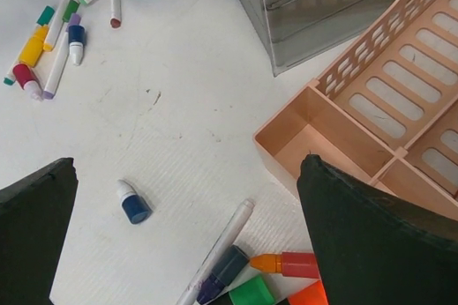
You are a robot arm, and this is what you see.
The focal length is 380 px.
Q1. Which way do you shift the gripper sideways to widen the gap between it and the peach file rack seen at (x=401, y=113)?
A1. left

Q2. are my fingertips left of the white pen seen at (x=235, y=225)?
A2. yes

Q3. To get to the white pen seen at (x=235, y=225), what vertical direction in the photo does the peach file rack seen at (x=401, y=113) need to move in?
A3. down

